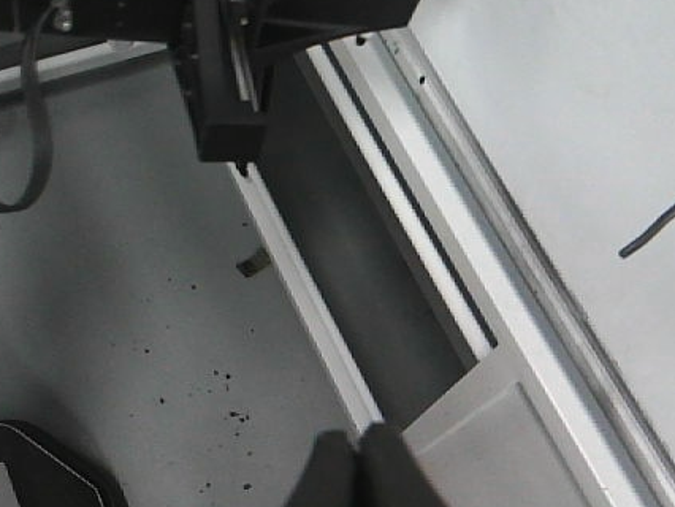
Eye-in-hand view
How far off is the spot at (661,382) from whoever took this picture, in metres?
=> 0.27
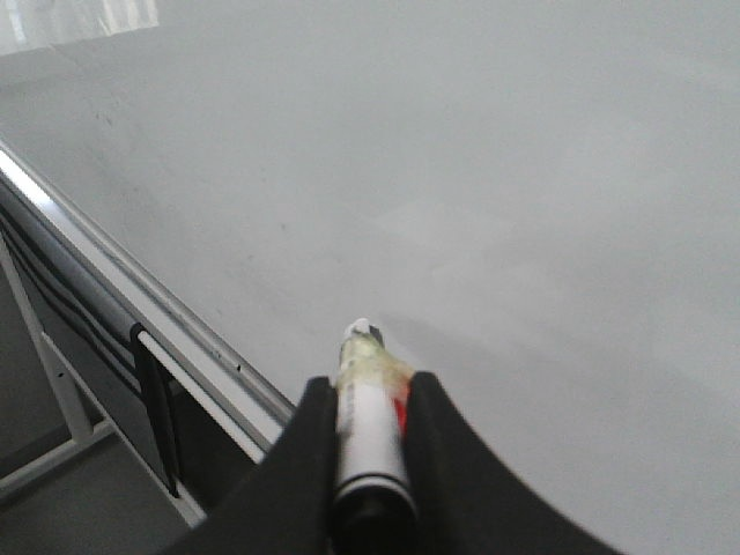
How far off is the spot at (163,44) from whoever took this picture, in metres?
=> 0.28
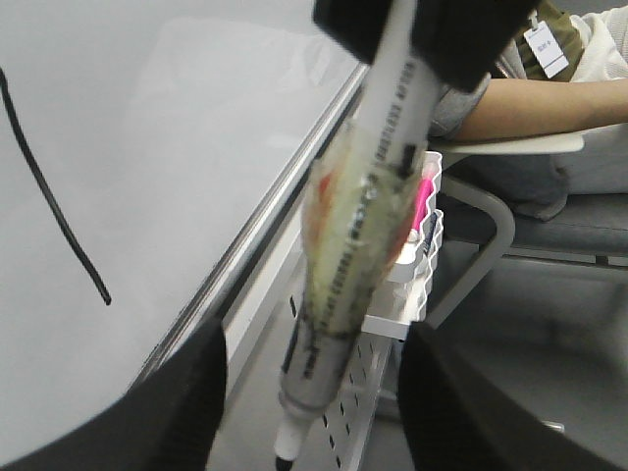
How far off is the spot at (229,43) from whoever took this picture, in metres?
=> 0.27
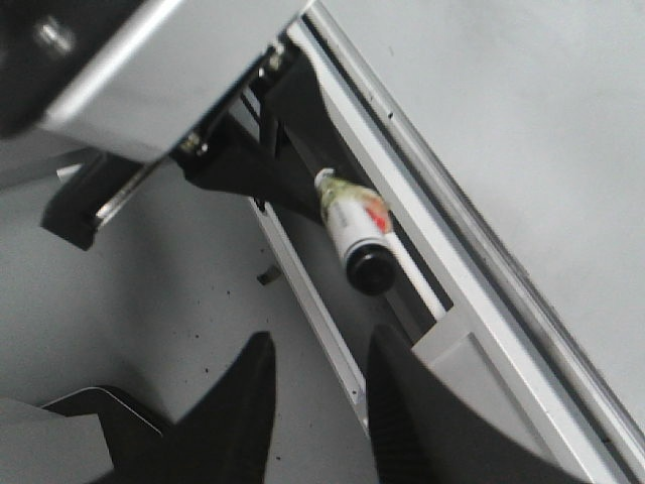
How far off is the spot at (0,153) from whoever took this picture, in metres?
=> 1.10
